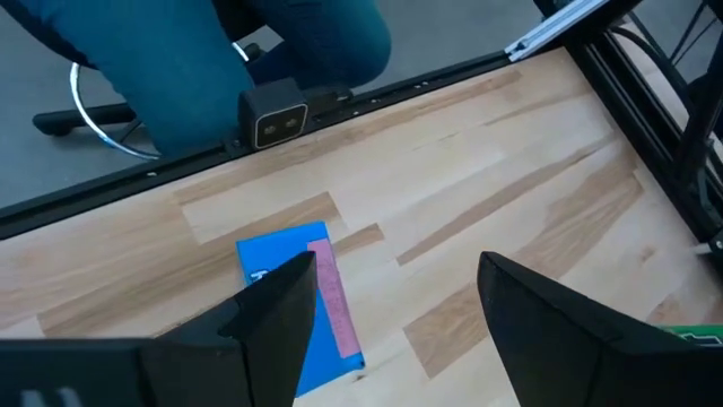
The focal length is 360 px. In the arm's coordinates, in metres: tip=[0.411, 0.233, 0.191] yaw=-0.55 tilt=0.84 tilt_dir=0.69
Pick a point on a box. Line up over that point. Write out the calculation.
Box: at (321, 348)
Going straight down, the gripper lands at: (338, 304)
Gap right in the picture ≈ -0.007 m
Gap up in the picture ≈ -0.019 m
Picture right, in the arm's axes = (cos(yaw), sin(yaw)) = (cos(-0.55), sin(-0.55)) = (0.853, -0.523)
Picture up, in the arm's axes = (-sin(yaw), cos(yaw)) = (0.523, 0.853)
Move = gap right × picture right + gap up × picture up = -0.007 × (0.853, -0.523) + (-0.019) × (0.523, 0.853) = (-0.016, -0.013) m
Goal = tip + move = (0.411, 0.233) + (-0.016, -0.013) = (0.395, 0.220) m
Distance to move = √((-0.016)² + (-0.013)²) = 0.021 m
Lined up to begin with (within 0.02 m)? 0.021 ≥ 0.02, so no
